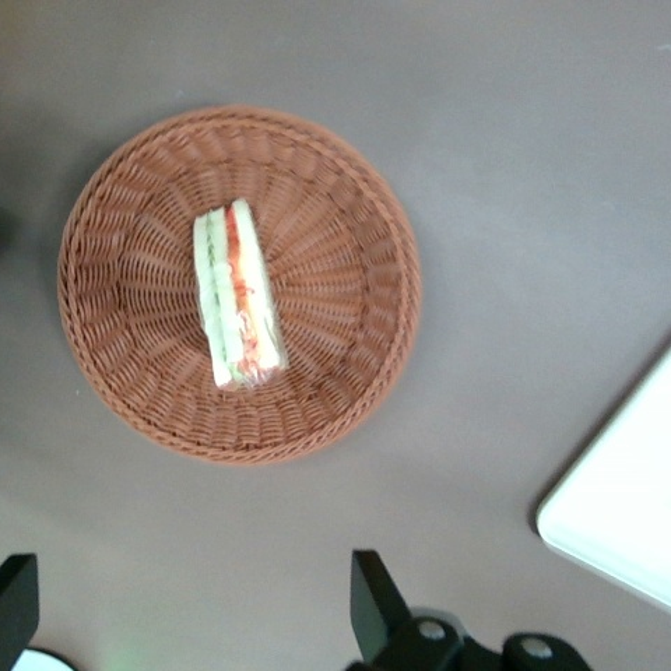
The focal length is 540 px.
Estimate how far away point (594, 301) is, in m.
0.476
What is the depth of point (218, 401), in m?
0.507
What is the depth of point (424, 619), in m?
0.108
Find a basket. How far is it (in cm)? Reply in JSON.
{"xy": [334, 231], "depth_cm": 45.9}
